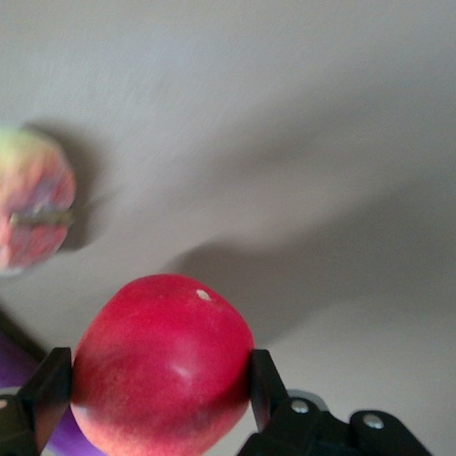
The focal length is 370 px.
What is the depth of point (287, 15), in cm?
18.3
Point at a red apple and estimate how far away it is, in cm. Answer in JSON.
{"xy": [162, 367], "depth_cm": 13.0}
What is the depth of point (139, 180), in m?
0.216
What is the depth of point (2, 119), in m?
0.216
